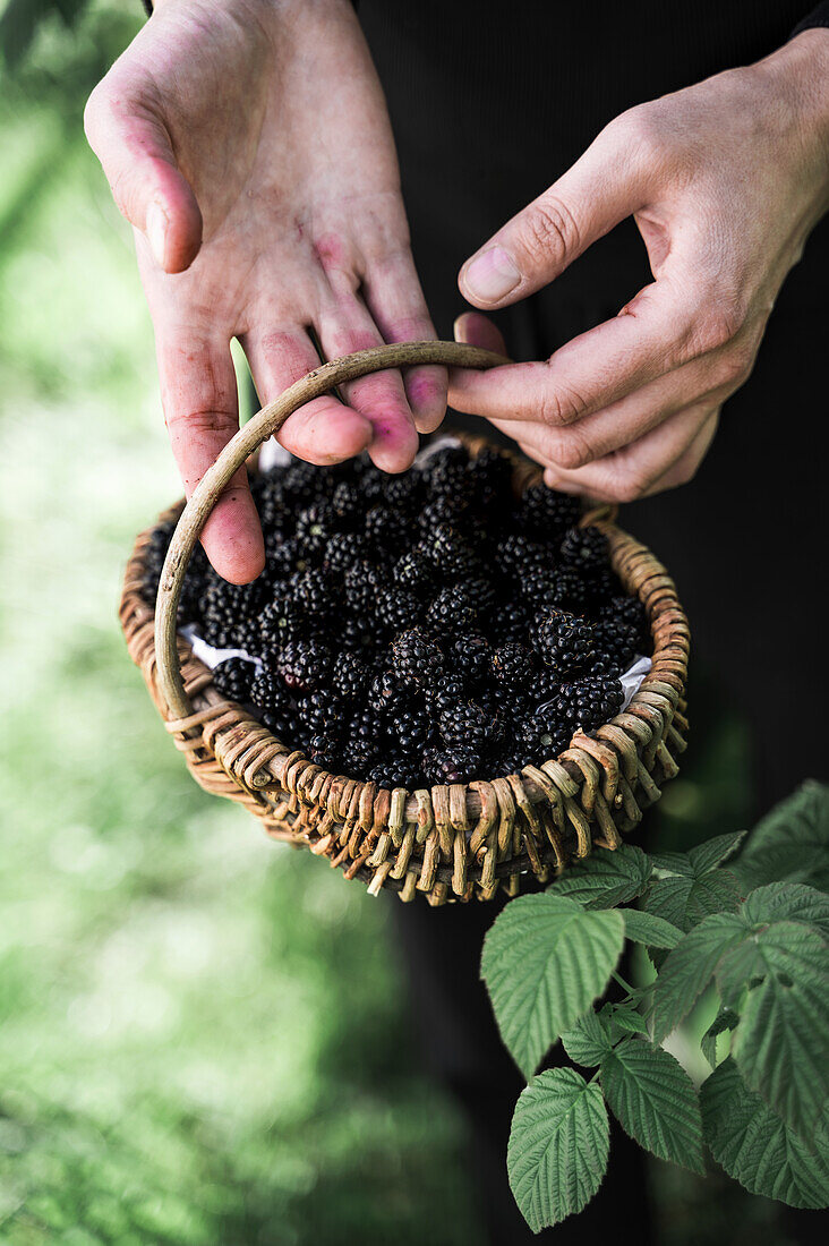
Prompt: Can you estimate how wide the wicker basket located at (435, 817) actually is?
A. 25.7 in B. 6.3 in C. 16.1 in D. 10.1 in
Response: B

Prompt: I'm about to grab the woven basket rim located at (444, 798). How wide is it?
A. 3.0 in B. 0.7 in C. 6.0 in D. 1.5 in
Response: C

Prompt: longest dimension the blackberry located at (227, 611)
A. 0.7 in B. 1.1 in
Response: B

Prompt: The blackberry located at (227, 611) width? Give it in inches.
Response: 0.7 in.

Prompt: Please tell me how long the pile of blackberry located at (418, 617) is.
A. 31.6 in B. 3.0 in C. 6.6 in D. 14.4 in
Response: C

